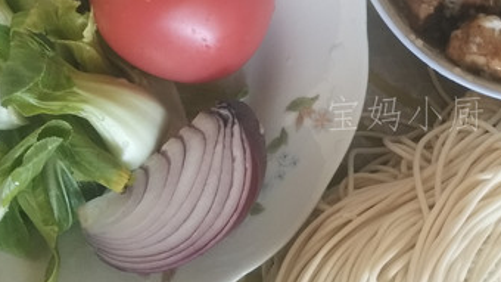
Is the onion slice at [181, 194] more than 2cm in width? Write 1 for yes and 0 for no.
1
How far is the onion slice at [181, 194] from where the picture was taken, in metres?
0.471m or so.
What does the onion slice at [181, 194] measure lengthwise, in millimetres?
I'd say 81mm.
